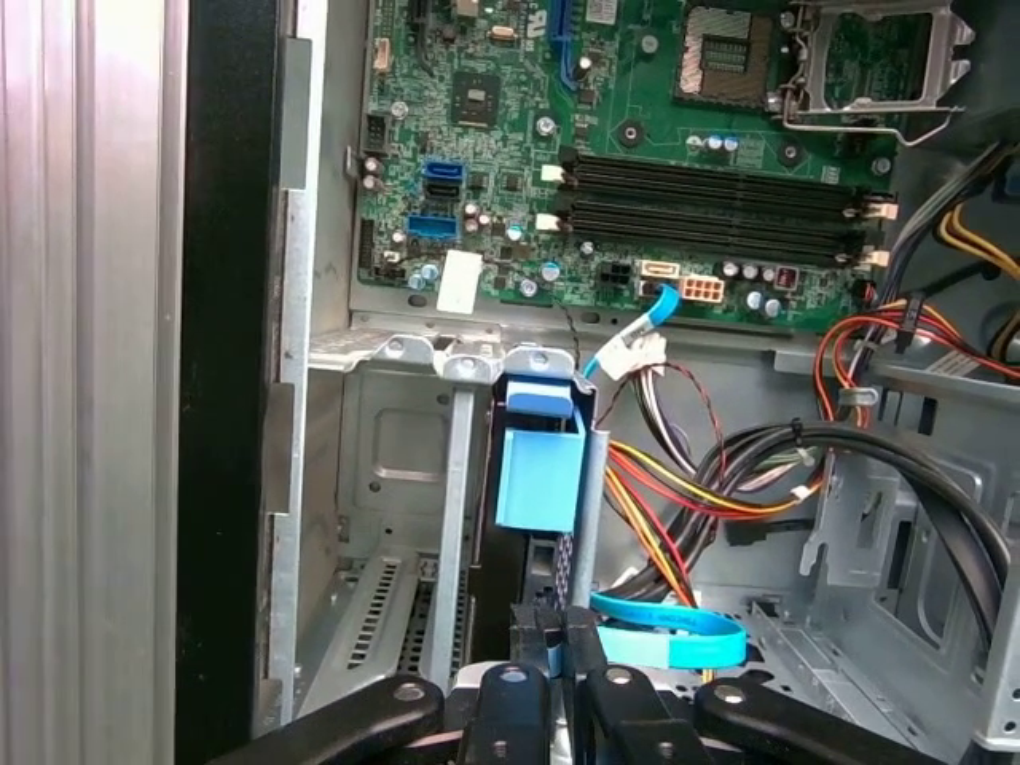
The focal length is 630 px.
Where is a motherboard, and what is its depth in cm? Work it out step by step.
Pixel: (600, 150)
Edges: (360, 141), (891, 171)
Size in pixels = √((891 − 360)² + (171 − 141)²) = 532 px
Real size ≈ 24.5 cm
Distance = focal length × real size ÷ size in pixels = 630 × 24.5 ÷ 532 = 29.0 cm
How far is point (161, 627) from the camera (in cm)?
33.8
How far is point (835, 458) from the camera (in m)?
0.270
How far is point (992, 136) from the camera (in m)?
0.276
